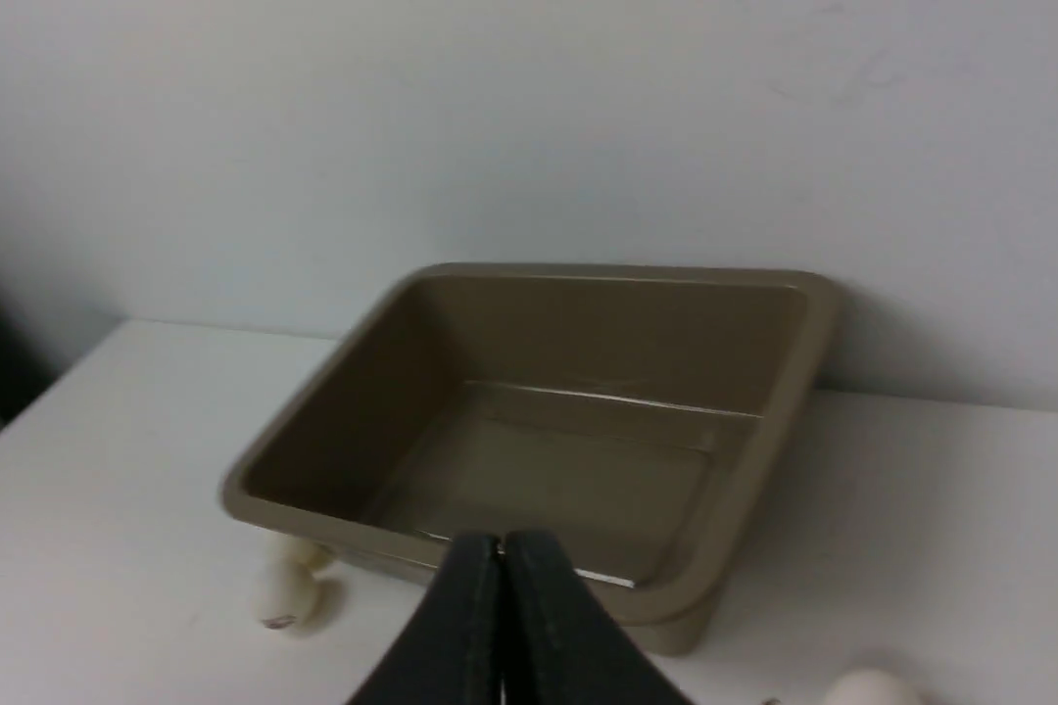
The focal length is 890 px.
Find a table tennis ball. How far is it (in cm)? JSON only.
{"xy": [284, 586], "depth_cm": 52.0}
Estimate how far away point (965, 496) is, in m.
0.448
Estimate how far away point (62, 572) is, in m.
0.659
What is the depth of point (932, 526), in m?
0.442
